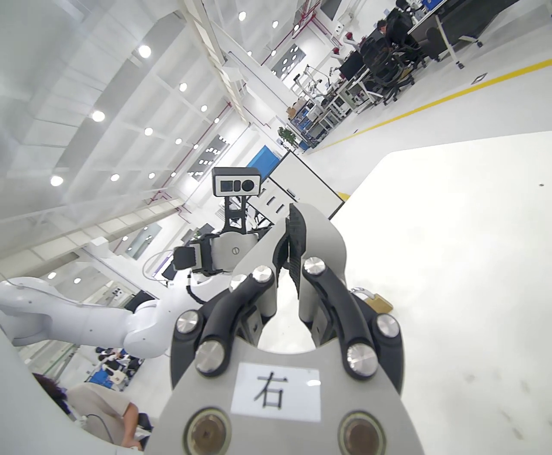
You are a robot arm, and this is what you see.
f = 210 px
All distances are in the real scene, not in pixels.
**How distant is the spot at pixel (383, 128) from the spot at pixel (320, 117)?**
291 centimeters

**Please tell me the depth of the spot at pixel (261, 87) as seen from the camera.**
521 centimeters

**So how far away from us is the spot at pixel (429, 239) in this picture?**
30 centimeters

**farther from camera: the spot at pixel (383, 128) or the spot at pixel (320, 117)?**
the spot at pixel (320, 117)

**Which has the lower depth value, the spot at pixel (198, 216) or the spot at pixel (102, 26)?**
the spot at pixel (102, 26)

